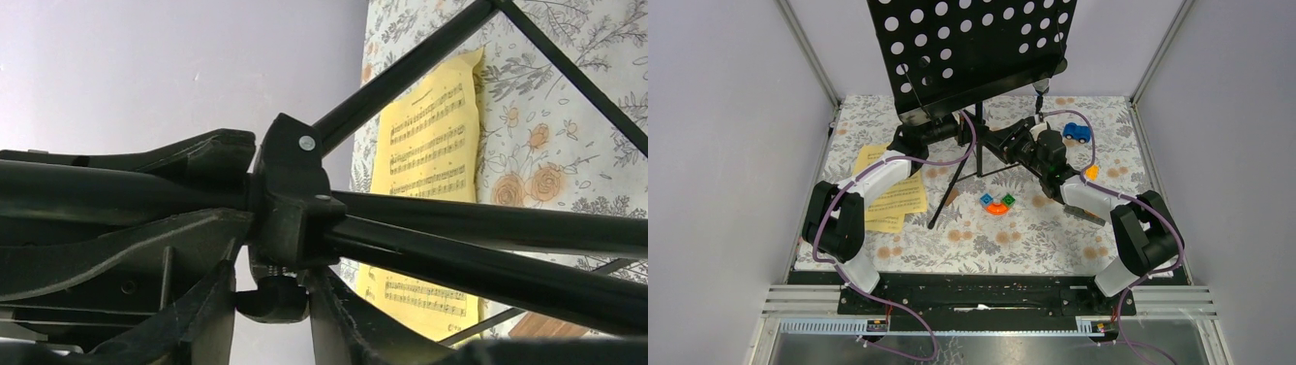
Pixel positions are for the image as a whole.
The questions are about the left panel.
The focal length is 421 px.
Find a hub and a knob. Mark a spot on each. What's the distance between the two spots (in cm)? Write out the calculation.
Hub: pixel (292, 207), depth ≈ 14.5 cm
Knob: pixel (271, 302), depth ≈ 14.3 cm
Difference in the image plane ≈ 3.3 cm
Depth difference = 14.5 - 14.3 = 0.2 cm
Distance = sqrt(difference in the image plane^2 + depth difference^2) = sqrt(3.3^2 + 0.2^2) = 3.3 cm
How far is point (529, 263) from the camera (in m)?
0.125
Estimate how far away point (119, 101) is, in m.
0.685
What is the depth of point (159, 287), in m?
0.176
